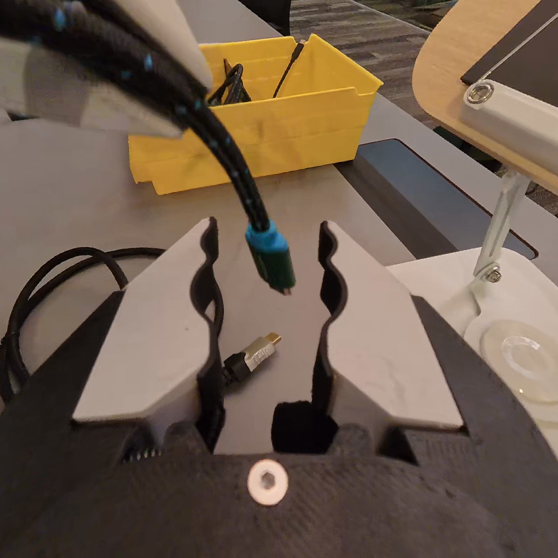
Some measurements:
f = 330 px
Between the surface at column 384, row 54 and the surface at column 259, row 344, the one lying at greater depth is the surface at column 384, row 54.
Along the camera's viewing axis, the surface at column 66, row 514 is five centimetres out.
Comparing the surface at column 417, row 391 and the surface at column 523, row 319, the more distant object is the surface at column 523, row 319.
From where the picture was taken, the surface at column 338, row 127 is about thirty-nine centimetres away.
